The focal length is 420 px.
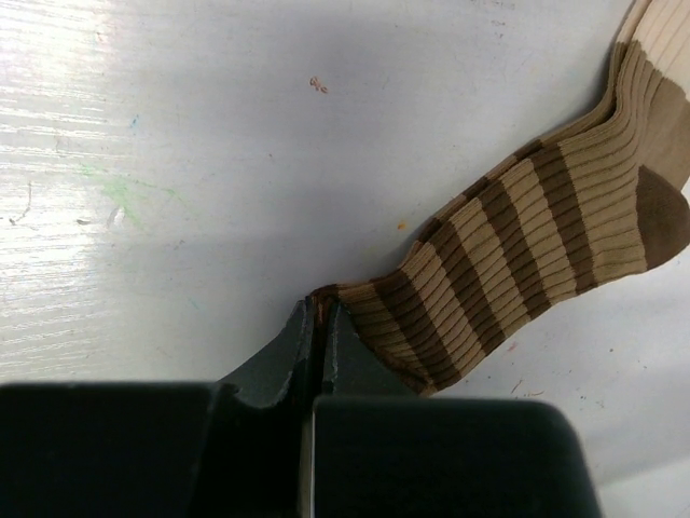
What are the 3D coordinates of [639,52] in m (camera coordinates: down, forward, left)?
(-0.075, 0.151, -0.107)

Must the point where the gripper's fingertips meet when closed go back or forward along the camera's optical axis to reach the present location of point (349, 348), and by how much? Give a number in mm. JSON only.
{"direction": "back", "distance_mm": 49}

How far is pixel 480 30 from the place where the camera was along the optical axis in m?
0.13

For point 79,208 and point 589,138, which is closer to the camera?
point 79,208

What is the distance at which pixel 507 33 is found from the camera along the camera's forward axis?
0.442 feet

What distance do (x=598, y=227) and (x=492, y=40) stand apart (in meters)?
0.09

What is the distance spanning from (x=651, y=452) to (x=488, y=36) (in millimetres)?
312

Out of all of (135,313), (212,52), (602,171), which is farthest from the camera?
(602,171)

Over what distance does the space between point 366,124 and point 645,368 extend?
0.757ft

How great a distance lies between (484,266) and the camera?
16.3cm

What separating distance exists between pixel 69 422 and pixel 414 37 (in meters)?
0.13

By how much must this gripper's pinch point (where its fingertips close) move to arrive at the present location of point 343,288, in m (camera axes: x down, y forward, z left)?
(-0.008, 0.002, -0.006)

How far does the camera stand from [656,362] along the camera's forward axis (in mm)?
246

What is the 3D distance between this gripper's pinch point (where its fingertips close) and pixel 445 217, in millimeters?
55

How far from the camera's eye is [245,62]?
11.4 cm

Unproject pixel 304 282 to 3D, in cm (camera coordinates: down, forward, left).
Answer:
(0.7, 14.8, 1.4)

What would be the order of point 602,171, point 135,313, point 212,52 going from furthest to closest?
point 602,171 → point 135,313 → point 212,52

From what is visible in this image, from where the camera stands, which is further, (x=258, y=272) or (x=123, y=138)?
(x=258, y=272)

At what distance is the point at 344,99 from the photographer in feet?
0.41

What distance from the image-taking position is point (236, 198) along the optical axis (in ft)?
0.42

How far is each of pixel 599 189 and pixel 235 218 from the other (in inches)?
5.33

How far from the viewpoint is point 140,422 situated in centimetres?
3.2

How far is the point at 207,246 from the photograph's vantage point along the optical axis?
5.15 inches

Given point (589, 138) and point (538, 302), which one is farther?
point (538, 302)

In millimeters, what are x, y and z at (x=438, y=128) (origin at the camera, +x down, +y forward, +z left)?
(-44, 140, -32)

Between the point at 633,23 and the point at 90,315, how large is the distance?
0.21m

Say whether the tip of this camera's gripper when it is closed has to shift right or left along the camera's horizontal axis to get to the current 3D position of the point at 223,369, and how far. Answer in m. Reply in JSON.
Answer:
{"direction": "left", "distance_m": 0.037}
